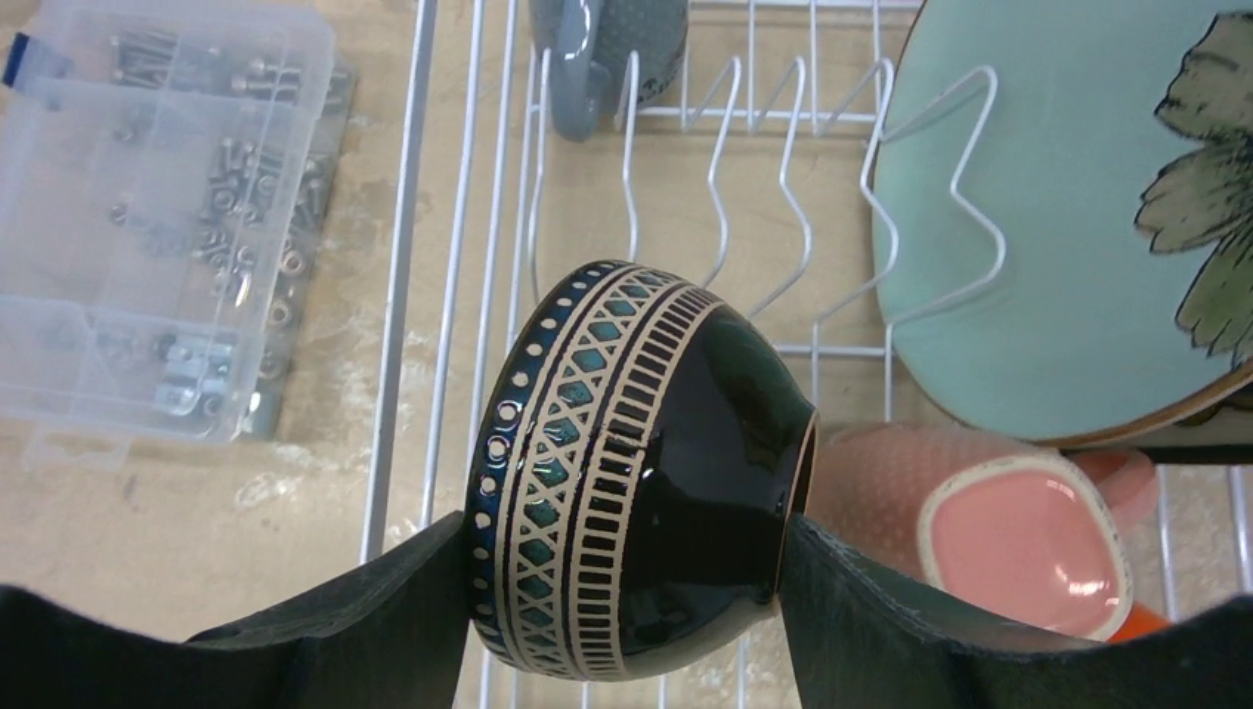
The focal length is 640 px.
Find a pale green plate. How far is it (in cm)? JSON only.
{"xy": [1098, 343], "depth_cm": 18.3}
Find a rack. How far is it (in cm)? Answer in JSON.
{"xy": [738, 118], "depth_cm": 31.7}
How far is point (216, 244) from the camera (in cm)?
31.0
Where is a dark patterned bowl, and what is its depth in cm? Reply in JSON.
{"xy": [650, 429], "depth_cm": 11.9}
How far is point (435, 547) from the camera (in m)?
0.109
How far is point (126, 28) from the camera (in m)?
0.298
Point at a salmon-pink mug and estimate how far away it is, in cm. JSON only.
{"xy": [993, 517], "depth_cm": 16.0}
